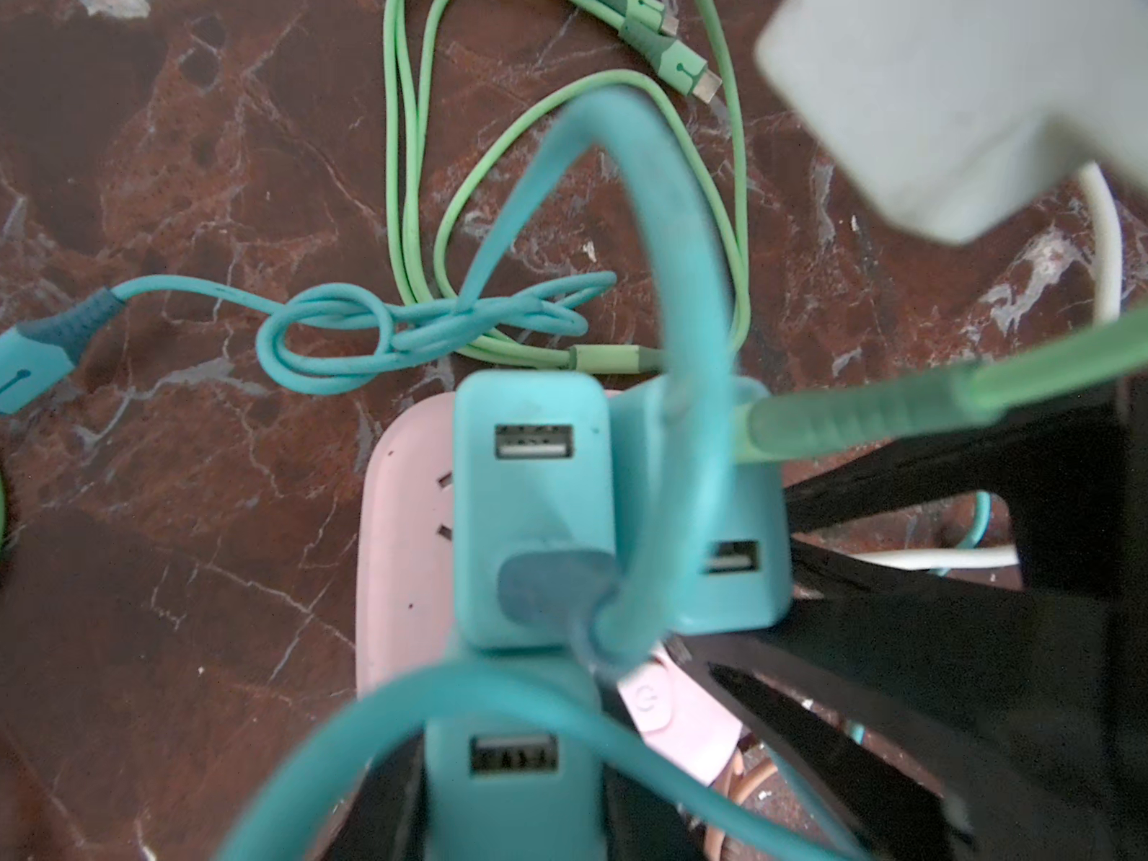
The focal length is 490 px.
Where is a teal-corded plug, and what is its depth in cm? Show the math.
Pixel: (531, 420)
Endpoints: (454, 510), (613, 510)
Size in the image = 613 - 454 = 159 px
True size: about 2.5 cm
Depth = focal length * true size / size in the image = 490 * 2.5 / 159 = 7.7 cm
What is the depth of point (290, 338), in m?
0.147
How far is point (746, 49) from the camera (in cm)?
18.0
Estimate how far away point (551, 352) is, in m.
0.149
